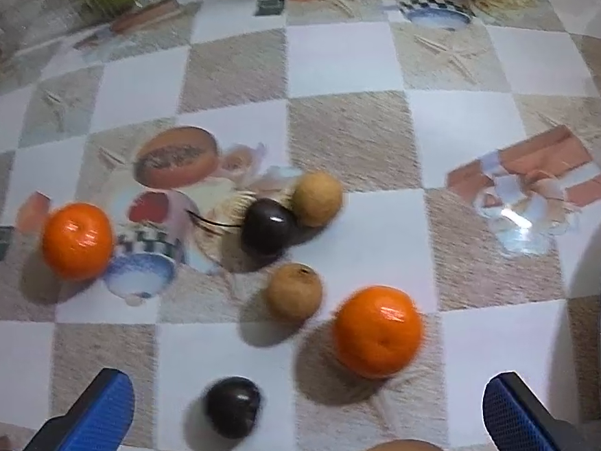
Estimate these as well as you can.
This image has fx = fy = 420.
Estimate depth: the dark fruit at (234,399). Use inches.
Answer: 6.4 in.
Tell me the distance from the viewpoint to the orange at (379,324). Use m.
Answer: 0.154 m.
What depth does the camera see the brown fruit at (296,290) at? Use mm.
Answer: 171 mm.
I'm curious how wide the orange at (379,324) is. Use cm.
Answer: 3.7 cm.
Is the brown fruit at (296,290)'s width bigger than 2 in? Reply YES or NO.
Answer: NO.
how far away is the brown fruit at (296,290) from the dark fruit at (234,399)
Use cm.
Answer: 5.1 cm.
